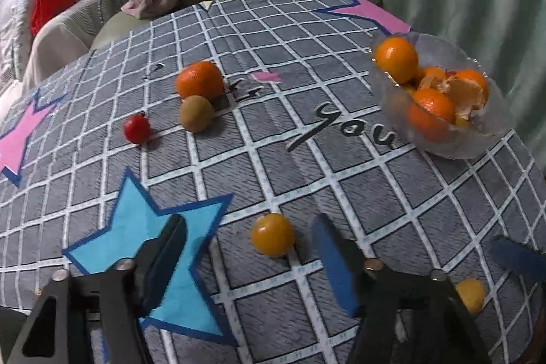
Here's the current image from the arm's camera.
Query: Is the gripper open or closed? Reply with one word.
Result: Open
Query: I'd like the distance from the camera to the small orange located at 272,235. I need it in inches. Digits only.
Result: 4.2
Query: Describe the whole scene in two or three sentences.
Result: A two-fingered gripper is over a table covered with a grey cloth printed with white grid lines, stars and lettering. Several round fruits lie on the cloth, including an orange, a brown kiwi-like fruit and a small red tomato. A clear bowl holding more orange fruit stands on the right, with a greenish fabric behind it.
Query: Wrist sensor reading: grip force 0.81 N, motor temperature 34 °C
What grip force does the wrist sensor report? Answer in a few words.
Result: 0.81 N
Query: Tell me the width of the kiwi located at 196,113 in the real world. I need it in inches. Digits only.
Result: 1.0
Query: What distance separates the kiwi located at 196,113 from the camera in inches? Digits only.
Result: 6.4
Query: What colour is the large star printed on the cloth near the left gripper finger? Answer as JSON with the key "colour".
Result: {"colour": "blue"}
